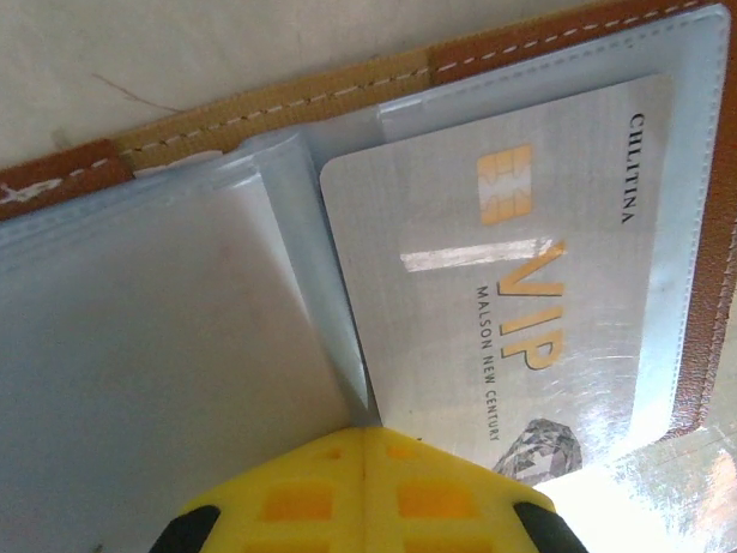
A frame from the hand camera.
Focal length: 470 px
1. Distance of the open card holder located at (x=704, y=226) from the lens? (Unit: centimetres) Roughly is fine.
9
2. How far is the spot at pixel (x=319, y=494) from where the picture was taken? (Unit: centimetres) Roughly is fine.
7
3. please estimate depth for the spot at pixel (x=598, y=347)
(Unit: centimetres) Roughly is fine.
10
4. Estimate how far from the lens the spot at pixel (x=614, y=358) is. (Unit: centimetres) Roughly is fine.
10
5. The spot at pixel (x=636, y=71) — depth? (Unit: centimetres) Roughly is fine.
7
